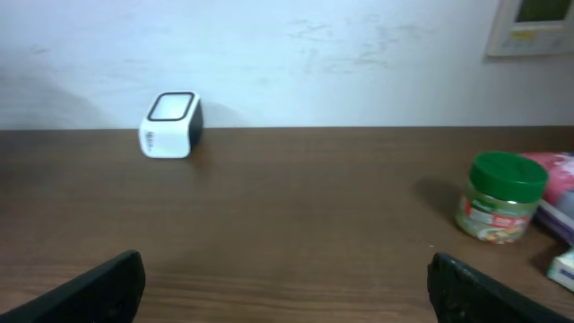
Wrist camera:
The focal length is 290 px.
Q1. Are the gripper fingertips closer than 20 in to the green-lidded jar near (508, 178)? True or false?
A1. true

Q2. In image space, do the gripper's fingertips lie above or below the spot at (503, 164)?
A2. below

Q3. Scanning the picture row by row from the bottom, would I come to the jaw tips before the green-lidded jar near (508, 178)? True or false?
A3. true

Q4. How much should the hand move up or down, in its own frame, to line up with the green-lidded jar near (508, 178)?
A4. down: 2.5 in

